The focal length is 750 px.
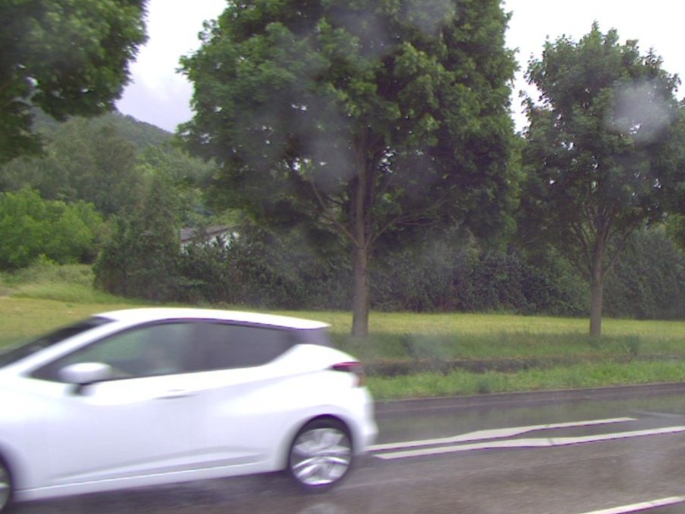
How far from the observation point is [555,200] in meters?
22.7

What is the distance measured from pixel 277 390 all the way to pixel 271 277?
144ft

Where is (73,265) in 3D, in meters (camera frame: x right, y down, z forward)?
(-18.06, 0.62, 53.71)

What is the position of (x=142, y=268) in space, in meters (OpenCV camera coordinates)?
(-11.24, 0.68, 44.62)

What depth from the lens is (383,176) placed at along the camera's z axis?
66.5 ft

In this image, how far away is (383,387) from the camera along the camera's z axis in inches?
256

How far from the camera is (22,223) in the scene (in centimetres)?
5981

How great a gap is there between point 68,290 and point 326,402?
3869 centimetres

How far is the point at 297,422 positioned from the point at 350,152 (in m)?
15.4

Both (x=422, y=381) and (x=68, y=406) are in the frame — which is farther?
(x=422, y=381)

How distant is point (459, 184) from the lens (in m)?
20.4

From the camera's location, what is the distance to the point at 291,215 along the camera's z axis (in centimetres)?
2208

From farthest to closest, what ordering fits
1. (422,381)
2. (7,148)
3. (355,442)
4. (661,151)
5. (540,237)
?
1. (540,237)
2. (661,151)
3. (7,148)
4. (422,381)
5. (355,442)

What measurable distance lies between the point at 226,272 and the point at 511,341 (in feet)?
102

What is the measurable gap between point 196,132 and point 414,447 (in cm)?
1488

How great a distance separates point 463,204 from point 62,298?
24486mm

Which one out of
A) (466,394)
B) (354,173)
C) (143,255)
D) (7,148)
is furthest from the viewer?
(143,255)

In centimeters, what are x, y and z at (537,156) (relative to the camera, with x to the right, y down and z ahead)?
(597, -296, 2254)

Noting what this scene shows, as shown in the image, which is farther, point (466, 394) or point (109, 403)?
point (466, 394)

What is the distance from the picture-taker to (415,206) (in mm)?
20511

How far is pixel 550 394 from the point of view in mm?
13364

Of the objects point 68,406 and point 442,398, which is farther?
point 442,398

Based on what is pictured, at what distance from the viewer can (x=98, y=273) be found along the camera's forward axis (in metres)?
44.5
